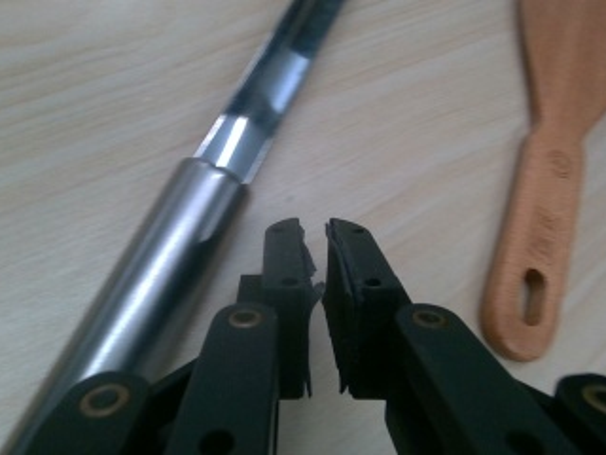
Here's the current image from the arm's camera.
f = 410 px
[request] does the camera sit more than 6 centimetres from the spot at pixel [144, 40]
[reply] yep
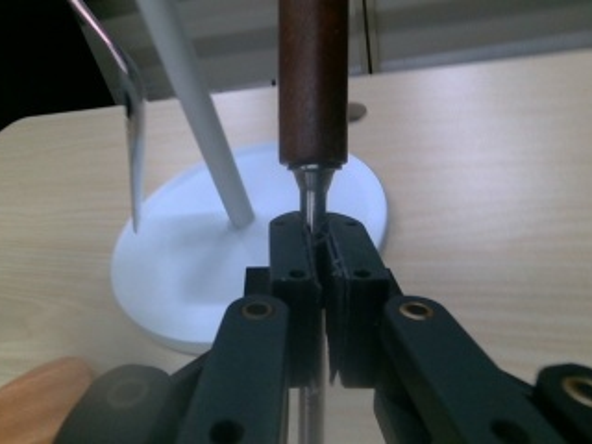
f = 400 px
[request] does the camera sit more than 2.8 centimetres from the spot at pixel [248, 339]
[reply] yep
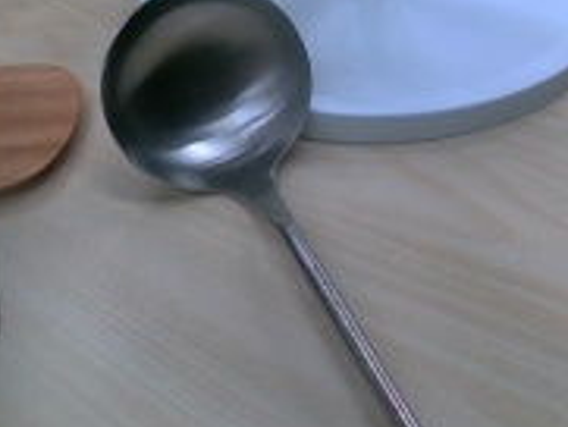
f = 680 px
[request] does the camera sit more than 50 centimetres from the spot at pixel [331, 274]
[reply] nope
